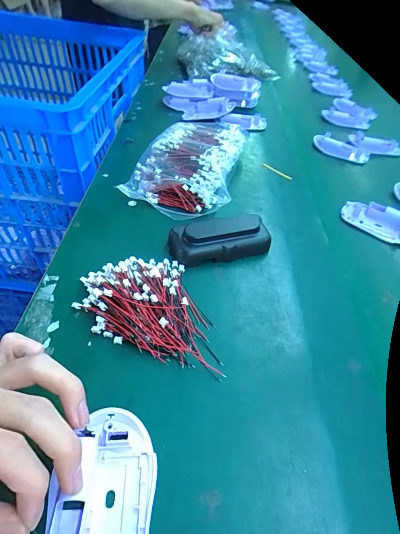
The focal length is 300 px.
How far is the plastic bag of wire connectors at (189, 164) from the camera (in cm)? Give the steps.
Endpoints: (116, 186), (228, 185)
Physical size ≈ 15.4 cm
Apparent size = √((228 - 116)² + (186 - 185)²) = 112 px
Distance = focal length × physical size / apparent size = 300 × 15.4 / 112 = 41.2 cm
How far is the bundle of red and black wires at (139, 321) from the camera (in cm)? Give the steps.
Endpoints: (70, 305), (211, 351)
Physical size ≈ 13.5 cm
Apparent size = √((211 - 70)² + (351 - 305)²) = 148 px
Distance = focal length × physical size / apparent size = 300 × 13.5 / 148 = 27.4 cm
